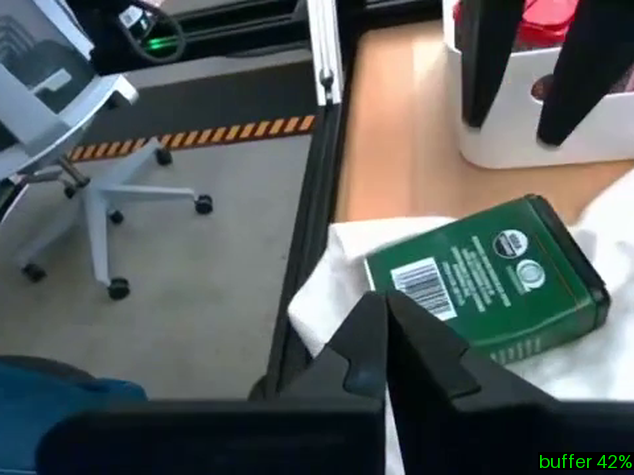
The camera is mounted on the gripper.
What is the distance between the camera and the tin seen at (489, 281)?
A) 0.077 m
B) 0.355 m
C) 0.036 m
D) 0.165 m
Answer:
D
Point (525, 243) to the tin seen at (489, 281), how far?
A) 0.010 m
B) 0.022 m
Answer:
B
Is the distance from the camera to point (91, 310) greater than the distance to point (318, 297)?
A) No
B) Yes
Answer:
B
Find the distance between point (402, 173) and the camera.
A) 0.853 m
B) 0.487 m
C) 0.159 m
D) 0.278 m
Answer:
D
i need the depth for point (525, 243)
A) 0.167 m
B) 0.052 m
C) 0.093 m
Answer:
A
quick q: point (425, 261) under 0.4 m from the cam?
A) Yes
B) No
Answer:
A
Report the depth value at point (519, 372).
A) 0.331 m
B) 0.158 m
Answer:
B
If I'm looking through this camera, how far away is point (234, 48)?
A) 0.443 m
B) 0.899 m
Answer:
A
